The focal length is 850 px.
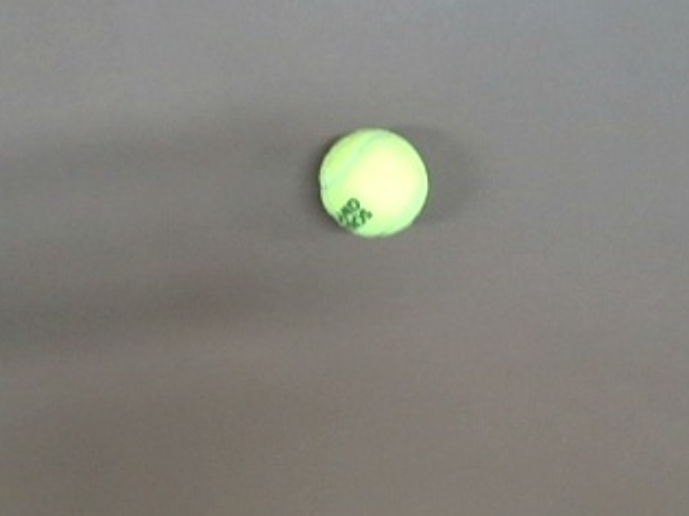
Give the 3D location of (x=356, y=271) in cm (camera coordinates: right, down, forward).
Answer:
(0.8, 0.9, 59.1)

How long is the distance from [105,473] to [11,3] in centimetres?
34.6

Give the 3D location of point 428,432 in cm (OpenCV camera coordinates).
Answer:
(6.1, 12.9, 62.7)

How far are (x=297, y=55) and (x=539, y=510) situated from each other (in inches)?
15.08

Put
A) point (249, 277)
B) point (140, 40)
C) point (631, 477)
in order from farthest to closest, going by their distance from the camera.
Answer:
point (631, 477), point (249, 277), point (140, 40)

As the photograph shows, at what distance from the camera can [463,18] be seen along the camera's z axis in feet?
1.776

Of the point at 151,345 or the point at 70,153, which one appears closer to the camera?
the point at 70,153

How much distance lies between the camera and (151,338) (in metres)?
0.605

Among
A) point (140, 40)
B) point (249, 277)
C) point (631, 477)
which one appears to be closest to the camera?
point (140, 40)

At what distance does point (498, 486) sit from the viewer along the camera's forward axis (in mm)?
640

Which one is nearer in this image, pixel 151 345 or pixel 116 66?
pixel 116 66

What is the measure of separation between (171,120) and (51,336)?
0.183 m

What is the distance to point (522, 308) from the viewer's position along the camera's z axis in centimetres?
59.9

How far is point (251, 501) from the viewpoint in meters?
0.644

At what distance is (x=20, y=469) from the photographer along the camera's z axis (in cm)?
63.6

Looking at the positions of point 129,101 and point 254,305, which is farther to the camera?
point 254,305

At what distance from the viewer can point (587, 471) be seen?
0.636 metres

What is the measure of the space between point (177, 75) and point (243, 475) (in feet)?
0.984

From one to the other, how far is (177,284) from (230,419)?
0.362 ft

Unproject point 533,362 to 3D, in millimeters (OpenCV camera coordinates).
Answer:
(135, 75, 611)

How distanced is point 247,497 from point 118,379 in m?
0.133

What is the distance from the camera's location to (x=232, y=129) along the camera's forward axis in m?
0.562

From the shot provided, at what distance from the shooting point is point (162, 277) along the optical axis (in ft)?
1.940
